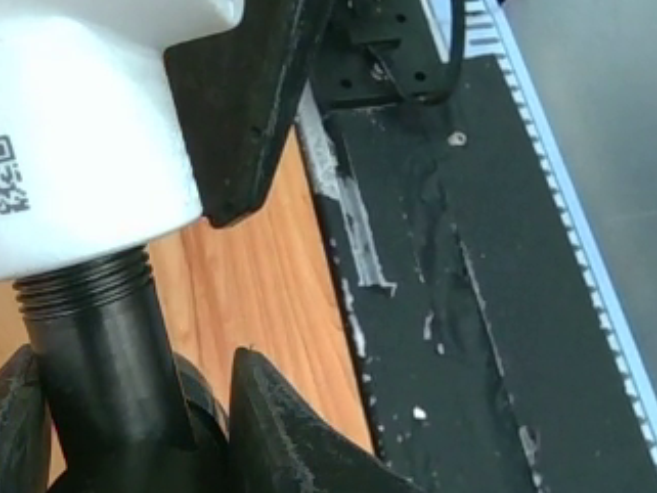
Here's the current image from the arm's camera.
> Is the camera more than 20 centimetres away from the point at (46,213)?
Nope
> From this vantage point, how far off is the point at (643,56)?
53.5 centimetres
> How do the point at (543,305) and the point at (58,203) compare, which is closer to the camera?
The point at (58,203)
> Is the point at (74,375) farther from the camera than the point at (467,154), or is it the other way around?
The point at (467,154)
